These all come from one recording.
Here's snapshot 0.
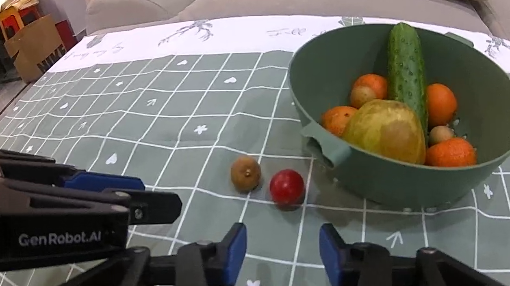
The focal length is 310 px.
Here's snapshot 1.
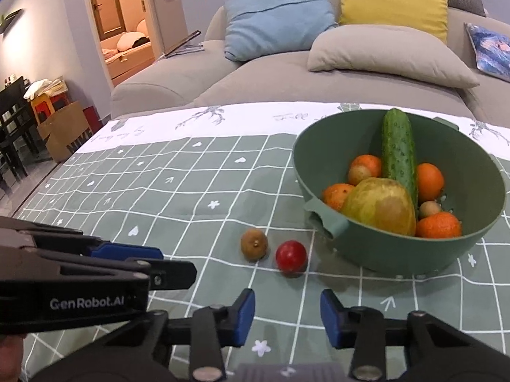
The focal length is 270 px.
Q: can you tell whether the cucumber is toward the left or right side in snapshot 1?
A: Right.
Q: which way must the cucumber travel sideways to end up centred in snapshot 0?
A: Left.
